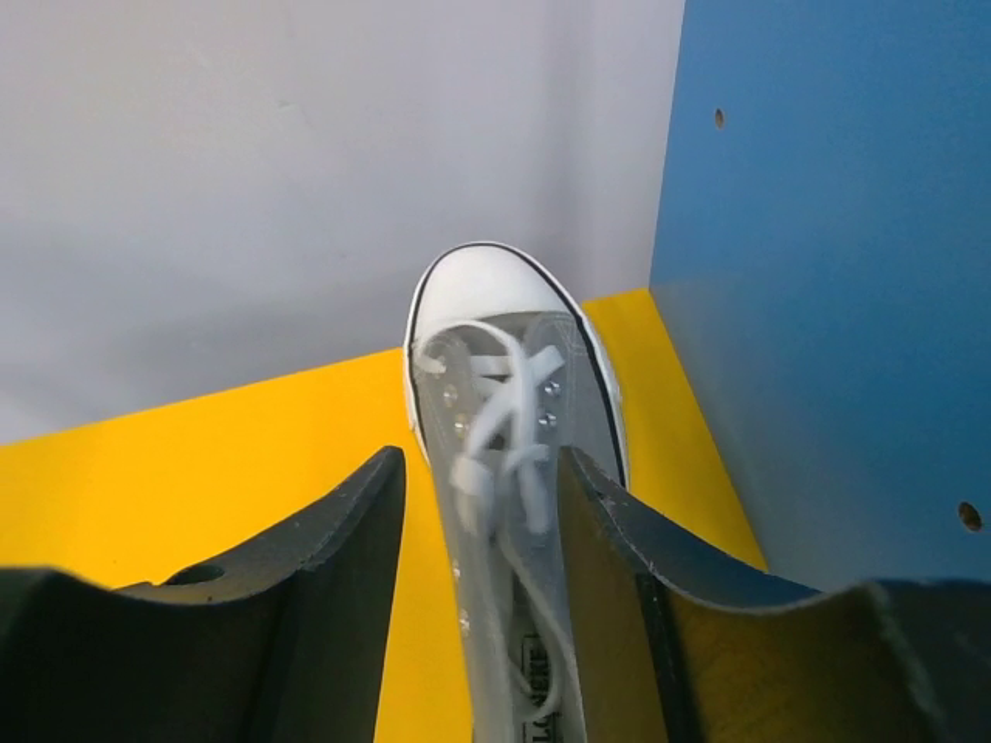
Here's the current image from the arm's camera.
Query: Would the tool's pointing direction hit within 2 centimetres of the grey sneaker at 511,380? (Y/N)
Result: N.
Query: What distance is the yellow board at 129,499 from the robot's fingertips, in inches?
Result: 8.9 inches from the fingertips.
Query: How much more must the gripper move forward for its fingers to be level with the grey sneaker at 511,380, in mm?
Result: About 55 millimetres.
